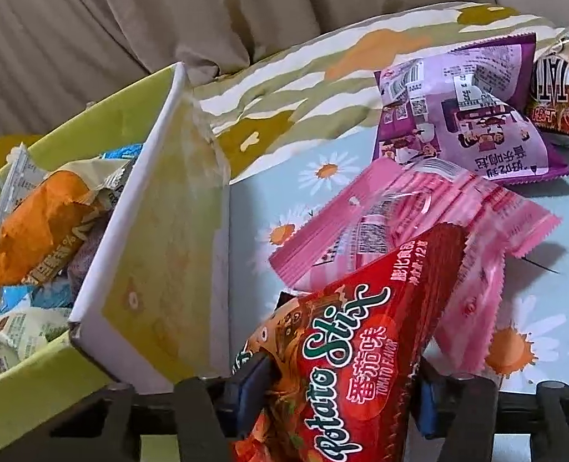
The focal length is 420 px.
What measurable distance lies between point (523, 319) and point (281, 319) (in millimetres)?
128

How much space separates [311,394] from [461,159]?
196 mm

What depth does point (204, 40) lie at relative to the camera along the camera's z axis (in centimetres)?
125.3

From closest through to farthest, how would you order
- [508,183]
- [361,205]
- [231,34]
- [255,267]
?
1. [361,205]
2. [508,183]
3. [255,267]
4. [231,34]

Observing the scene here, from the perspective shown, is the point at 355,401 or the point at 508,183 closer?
the point at 355,401

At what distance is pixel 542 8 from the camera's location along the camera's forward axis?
972 millimetres

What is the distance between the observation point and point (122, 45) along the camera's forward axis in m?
1.244

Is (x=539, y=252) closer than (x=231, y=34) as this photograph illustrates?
Yes

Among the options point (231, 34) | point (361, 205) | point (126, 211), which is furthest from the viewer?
point (231, 34)

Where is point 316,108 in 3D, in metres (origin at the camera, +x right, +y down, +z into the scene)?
(0.060, -0.244, 0.805)

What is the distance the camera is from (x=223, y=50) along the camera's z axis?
1.271 m

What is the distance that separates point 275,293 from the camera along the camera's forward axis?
0.872 ft

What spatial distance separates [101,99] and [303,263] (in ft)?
4.812

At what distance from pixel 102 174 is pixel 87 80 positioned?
131.0cm

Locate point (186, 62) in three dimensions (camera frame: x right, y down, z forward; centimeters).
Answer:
(-33.1, -55.4, 126.7)

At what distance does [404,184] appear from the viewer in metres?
0.191

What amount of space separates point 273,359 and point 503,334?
12.3cm

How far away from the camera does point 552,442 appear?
0.188 feet

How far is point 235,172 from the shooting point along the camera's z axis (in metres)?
0.797

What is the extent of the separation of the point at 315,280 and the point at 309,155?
216 mm

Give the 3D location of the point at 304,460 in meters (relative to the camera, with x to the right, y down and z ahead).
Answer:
(0.004, 0.068, 0.110)

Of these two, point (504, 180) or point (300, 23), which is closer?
point (504, 180)

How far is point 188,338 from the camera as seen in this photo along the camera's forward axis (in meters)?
0.189
